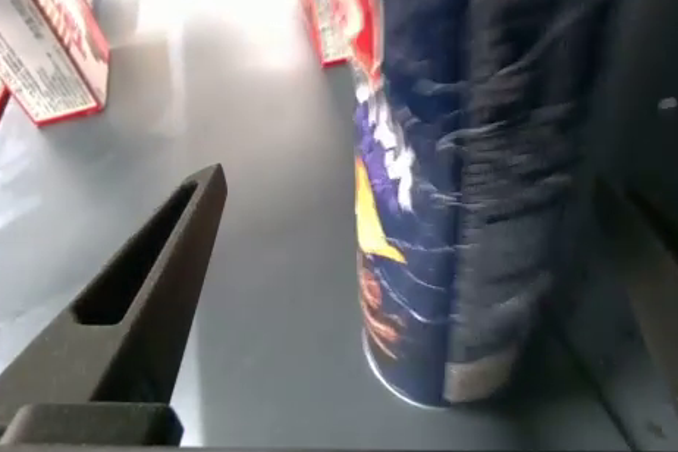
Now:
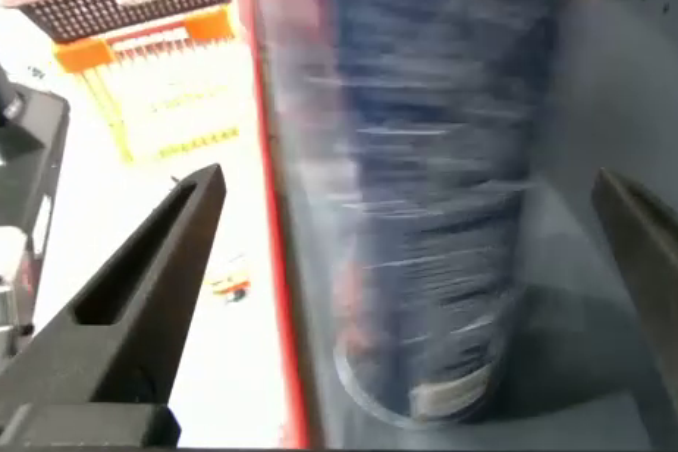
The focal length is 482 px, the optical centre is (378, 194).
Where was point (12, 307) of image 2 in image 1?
out of view
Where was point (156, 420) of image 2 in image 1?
on the gripper
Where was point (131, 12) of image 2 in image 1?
out of view
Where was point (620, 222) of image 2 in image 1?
on the gripper
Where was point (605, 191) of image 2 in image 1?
on the gripper
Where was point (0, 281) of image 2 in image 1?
out of view
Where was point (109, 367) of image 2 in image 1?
on the gripper
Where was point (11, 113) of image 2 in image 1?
out of view
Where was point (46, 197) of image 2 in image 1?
out of view
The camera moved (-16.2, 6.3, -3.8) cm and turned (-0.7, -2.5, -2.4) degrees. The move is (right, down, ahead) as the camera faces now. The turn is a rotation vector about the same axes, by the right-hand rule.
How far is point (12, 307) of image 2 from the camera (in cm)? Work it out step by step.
Match in image 1: out of view, so can't triangulate
Estimated depth ≈ 35.8 cm
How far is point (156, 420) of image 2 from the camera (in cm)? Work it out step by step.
Match in image 1: it moves with the camera, so can't triangulate
Estimated depth ≈ 6.1 cm
